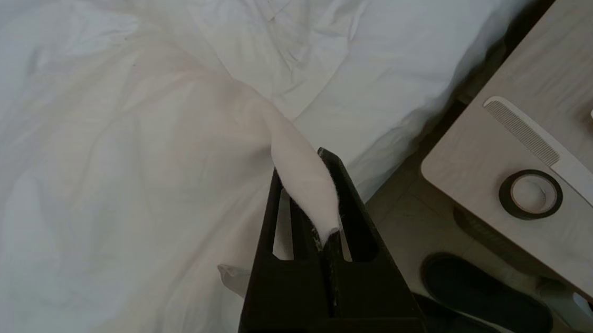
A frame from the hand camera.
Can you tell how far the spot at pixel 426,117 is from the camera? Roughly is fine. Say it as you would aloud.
four hundred forty-three millimetres
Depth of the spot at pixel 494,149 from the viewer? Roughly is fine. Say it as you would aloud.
three hundred ninety-nine millimetres
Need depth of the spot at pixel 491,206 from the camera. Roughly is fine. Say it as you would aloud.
three hundred eighty-eight millimetres
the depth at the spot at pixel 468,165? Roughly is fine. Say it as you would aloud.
four hundred millimetres
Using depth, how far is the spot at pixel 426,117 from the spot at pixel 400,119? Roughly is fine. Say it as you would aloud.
fifty-one millimetres
